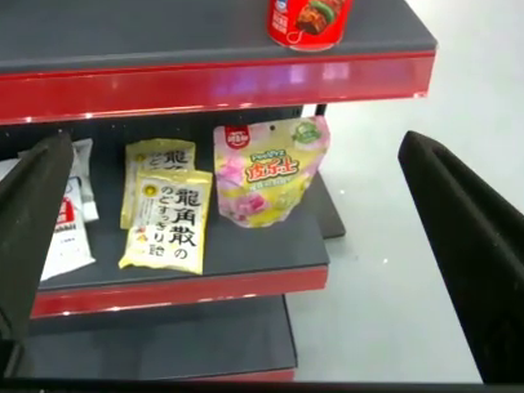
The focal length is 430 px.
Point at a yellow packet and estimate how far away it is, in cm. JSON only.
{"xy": [167, 233], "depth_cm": 69.9}
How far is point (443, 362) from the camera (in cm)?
116.7
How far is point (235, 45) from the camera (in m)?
0.349
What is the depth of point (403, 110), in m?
1.717
